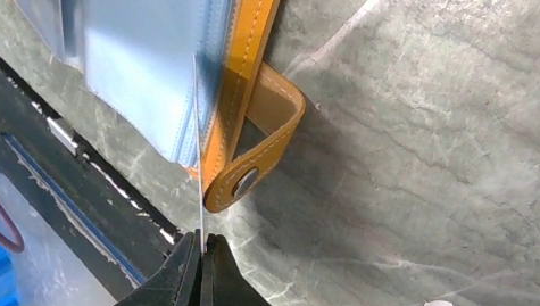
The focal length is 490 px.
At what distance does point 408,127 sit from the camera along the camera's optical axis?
127 mm

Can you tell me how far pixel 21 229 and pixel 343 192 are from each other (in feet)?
1.25

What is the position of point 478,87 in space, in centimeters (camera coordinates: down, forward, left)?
(-1.4, 11.1, -4.4)

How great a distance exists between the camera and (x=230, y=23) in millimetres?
140

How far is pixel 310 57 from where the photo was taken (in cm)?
13.7

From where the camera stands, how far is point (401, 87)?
123mm

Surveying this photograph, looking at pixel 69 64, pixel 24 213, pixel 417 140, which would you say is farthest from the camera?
pixel 24 213

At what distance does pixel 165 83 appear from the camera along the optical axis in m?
0.17

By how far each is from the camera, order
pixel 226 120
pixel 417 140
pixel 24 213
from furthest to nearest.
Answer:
pixel 24 213
pixel 226 120
pixel 417 140

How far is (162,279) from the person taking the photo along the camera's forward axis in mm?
100

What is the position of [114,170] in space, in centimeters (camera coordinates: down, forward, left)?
(0.9, 25.4, 8.2)

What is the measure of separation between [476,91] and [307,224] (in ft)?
0.24

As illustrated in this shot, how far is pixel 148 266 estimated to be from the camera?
0.27 metres

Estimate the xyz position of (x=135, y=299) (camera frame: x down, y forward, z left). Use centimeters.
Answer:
(2.7, 8.9, 2.5)

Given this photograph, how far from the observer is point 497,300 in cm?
13.1

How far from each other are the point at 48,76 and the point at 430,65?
211 millimetres

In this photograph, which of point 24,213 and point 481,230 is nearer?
point 481,230

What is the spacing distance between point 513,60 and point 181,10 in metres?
0.09

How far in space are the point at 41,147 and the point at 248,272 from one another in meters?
0.18

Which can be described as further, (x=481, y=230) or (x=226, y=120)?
(x=226, y=120)

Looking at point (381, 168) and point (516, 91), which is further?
point (381, 168)

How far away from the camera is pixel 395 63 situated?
121mm
